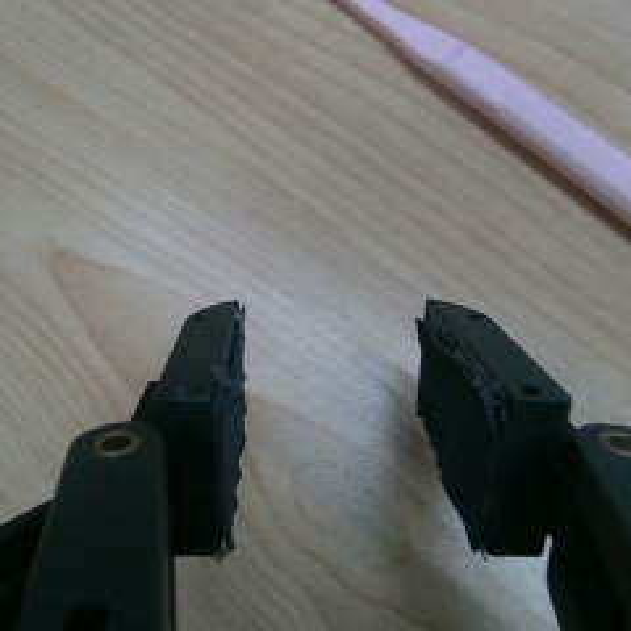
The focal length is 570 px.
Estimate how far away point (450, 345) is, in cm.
8.6
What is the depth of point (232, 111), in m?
0.154
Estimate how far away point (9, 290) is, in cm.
13.5
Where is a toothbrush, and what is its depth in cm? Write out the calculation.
Position in the image: (621, 185)
Edges: (574, 186), (605, 141)
Apparent size = sqrt((605 - 574)^2 + (186 - 141)^2) = 55 px
True size ≈ 1.4 cm
Depth = focal length * true size / apparent size = 570 * 1.4 / 55 = 14.5 cm
